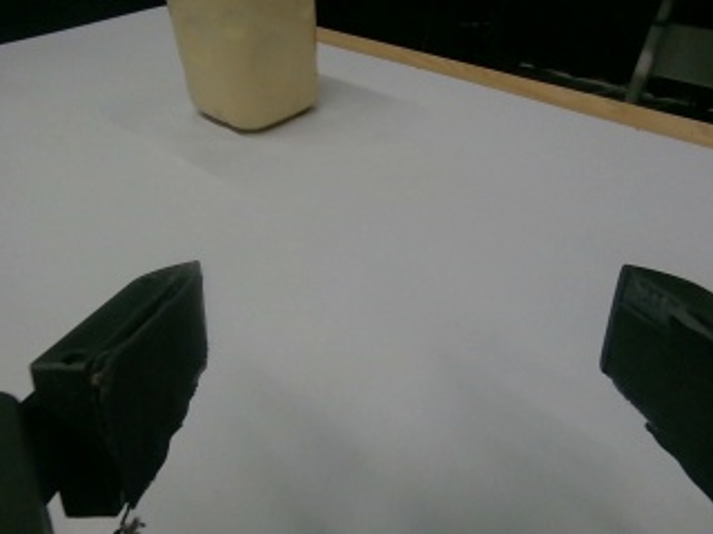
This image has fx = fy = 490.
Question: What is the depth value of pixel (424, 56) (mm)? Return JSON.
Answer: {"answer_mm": 551}

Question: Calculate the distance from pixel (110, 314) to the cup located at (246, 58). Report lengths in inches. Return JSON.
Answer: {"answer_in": 11.4}

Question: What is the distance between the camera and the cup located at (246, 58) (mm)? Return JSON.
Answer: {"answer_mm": 320}

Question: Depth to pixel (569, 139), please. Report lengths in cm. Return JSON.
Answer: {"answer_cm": 35.2}

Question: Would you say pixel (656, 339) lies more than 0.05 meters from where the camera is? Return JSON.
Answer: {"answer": true}

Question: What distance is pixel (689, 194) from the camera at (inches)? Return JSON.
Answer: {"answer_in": 11.6}

